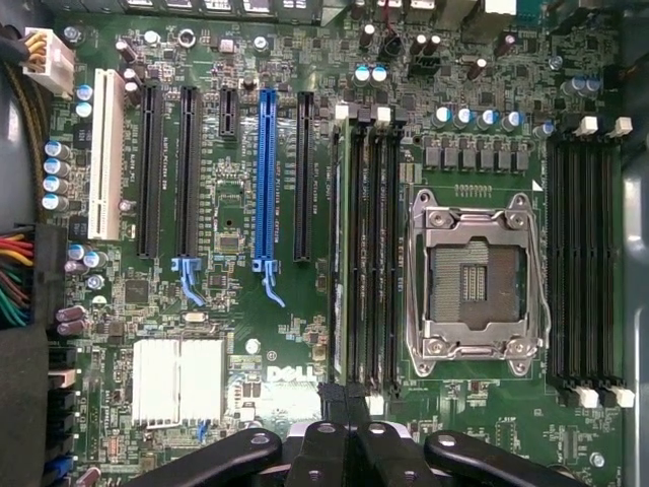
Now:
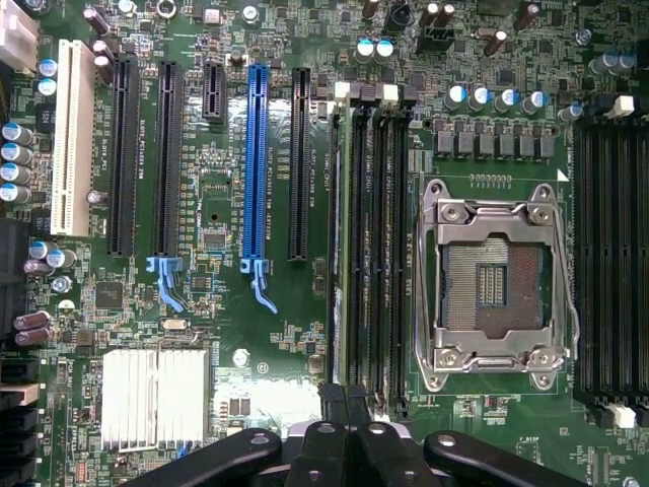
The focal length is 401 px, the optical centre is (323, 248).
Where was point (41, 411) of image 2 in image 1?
[77, 393]
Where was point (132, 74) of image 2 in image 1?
[157, 98]
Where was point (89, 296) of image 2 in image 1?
[119, 292]
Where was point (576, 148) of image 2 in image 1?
[549, 161]
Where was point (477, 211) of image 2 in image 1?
[460, 217]
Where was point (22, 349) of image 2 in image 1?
[61, 339]
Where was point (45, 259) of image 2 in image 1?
[82, 260]
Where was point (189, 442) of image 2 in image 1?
[207, 421]
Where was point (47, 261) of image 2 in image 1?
[83, 261]
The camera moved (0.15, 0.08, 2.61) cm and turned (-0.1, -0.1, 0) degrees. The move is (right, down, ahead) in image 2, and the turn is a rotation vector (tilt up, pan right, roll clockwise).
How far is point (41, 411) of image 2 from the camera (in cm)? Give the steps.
Same point in image 1: (77, 393)
Lens distortion: small
Without the rotation = (77, 393) rotated by (0.1, 0.1, 0) degrees = (78, 392)
Parallax in x = 78 - 41 = 37 px
Pixels from centre = 78 - 323 = -245 px
Depth = (focal length * move right - pixels from centre * move ahead) / parallax = (401 * 0.15 - (-245) * 2.61) / 37 = (60.15 - (-639.45)) / 37 = 699.6 / 37 = 18.9 cm
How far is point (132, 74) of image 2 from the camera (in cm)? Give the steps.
Same point in image 1: (157, 98)
Lens distortion: small
Without the rotation = (157, 98) rotated by (0.1, 0.1, 0) degrees = (158, 97)
Parallax in x = 158 - 132 = 26 px
Pixels from centre = 158 - 323 = -165 px
Depth = (focal length * move right - pixels from centre * move ahead) / parallax = (401 * 0.15 - (-165) * 2.61) / 26 = (60.15 - (-430.65)) / 26 = 490.8 / 26 = 18.9 cm
